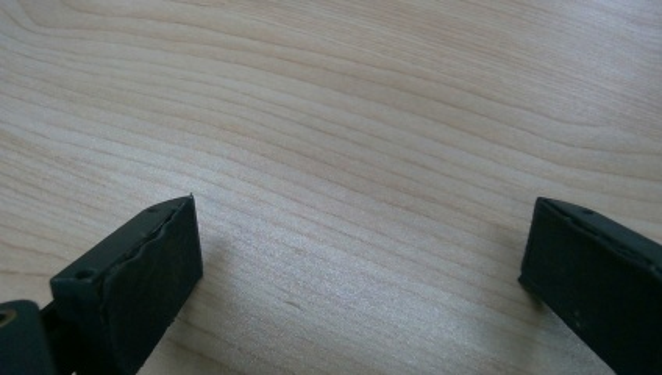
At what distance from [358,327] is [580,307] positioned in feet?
0.167

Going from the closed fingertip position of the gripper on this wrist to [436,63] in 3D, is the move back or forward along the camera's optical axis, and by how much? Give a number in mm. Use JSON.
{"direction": "forward", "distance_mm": 21}

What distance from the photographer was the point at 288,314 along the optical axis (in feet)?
0.305

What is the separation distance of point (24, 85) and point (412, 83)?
15.0 cm

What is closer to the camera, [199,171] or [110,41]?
[199,171]

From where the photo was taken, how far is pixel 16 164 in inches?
4.53

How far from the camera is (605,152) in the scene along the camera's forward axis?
114 millimetres

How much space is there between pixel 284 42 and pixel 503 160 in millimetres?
95

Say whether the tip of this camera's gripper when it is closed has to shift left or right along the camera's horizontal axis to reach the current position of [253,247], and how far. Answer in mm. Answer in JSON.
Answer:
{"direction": "left", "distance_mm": 32}

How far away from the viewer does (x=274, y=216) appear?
106mm

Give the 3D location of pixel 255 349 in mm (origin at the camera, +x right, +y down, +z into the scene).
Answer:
(-20, 43, 89)

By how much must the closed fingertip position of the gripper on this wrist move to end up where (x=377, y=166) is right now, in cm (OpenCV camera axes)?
(0.7, -1.3, 0.0)

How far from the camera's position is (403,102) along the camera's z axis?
0.124 meters

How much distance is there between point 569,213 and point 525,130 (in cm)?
5.3

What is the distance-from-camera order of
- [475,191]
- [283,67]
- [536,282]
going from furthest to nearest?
[283,67] → [475,191] → [536,282]

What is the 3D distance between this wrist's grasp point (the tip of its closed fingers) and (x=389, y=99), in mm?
43

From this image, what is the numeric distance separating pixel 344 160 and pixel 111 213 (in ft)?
0.250

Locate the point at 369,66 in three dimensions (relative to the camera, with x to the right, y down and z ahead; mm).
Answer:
(15, -47, 133)

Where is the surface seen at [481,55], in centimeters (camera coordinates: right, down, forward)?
(6.0, -5.3, 13.5)

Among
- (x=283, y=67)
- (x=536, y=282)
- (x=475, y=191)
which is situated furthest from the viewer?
(x=283, y=67)

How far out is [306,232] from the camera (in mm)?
103

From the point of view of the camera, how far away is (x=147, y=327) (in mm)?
62

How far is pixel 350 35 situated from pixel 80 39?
0.114m

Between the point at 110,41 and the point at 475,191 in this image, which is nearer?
the point at 475,191

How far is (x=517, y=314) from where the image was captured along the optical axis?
0.092 meters

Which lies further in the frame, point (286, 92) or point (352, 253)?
point (286, 92)

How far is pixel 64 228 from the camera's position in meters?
0.105
